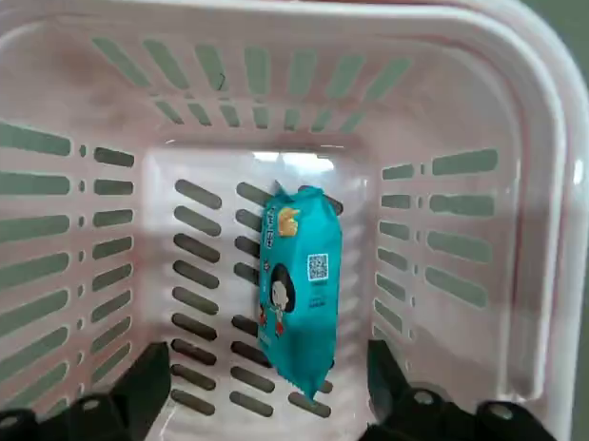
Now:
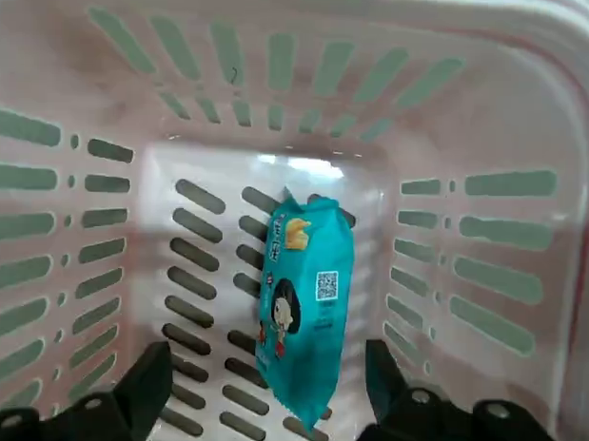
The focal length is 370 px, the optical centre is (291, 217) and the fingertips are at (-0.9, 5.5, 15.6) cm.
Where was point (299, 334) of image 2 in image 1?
[295, 312]
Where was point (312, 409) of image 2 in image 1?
[311, 380]
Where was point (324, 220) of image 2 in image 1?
[311, 206]
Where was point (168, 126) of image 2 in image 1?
[165, 132]
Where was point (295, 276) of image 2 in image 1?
[288, 261]
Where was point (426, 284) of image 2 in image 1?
[406, 259]
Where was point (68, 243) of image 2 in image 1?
[82, 241]
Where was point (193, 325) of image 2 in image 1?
[200, 313]
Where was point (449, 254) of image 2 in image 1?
[423, 230]
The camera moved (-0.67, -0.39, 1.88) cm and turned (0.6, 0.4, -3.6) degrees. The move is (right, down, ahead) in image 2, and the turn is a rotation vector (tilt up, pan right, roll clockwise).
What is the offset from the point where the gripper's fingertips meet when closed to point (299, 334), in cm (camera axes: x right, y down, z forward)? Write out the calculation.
In image 1: (295, 312)
Lens distortion: small
With the camera's turn undone = (295, 312) rotated by (-0.6, -0.4, 3.6) degrees = (286, 316)
Parallax in y = 316 − 334 = -18 px
Pixels from centre = 316 − 217 = 99 px
Depth = (focal length × move down − pixels from centre × move ahead) ÷ parallax = (370 × (-0.39) − 99 × 1.88) ÷ (-18) = (-144.3 − 186.12) ÷ (-18) = -330.42 ÷ (-18) = 18.4 cm
Right of the camera = (x − centre x) × depth ÷ focal length = (299 − 291) × 18.4 ÷ 370 = 0.4 cm
Down from the camera = (y − centre y) × depth ÷ focal length = (334 − 217) × 18.4 ÷ 370 = 5.8 cm
Offset = (right, down, depth) − fingertips = (0.4, 5.8, 18.4) − (-0.9, 5.5, 15.6) = (1.3, 0.3, 2.8) cm
Between the fingers? no
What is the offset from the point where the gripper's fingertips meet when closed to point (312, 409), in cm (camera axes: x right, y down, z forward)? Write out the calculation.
In image 1: (311, 380)
Lens distortion: small
With the camera's turn undone = (311, 380) rotated by (-0.6, -0.4, 3.6) degrees = (298, 385)
Parallax in y = 385 − 409 = -24 px
Pixels from centre = 385 − 217 = 168 px
Depth = (focal length × move down − pixels from centre × move ahead) ÷ parallax = (370 × (-0.39) − 168 × 1.88) ÷ (-24) = (-144.3 − 315.84) ÷ (-24) = -460.14 ÷ (-24) = 19.2 cm
Right of the camera = (x − centre x) × depth ÷ focal length = (312 − 291) × 19.2 ÷ 370 = 1.1 cm
Down from the camera = (y − centre y) × depth ÷ focal length = (409 − 217) × 19.2 ÷ 370 = 10.0 cm
Offset = (right, down, depth) − fingertips = (1.1, 10.0, 19.2) − (-0.9, 5.5, 15.6) = (2.0, 4.5, 3.6) cm
Between the fingers? no
